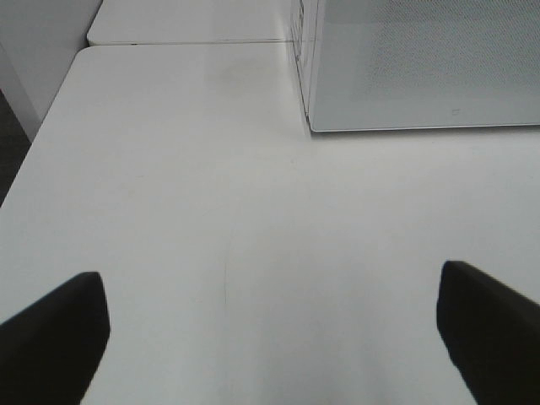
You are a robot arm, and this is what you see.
How far forward of the tool tip is the microwave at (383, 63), along the tool axis (cm)?
Answer: 37.5
In end-effector terms, how much left/right and up/down until the tool tip points at the microwave (cm)?
Answer: 13.2 right / 3.3 up
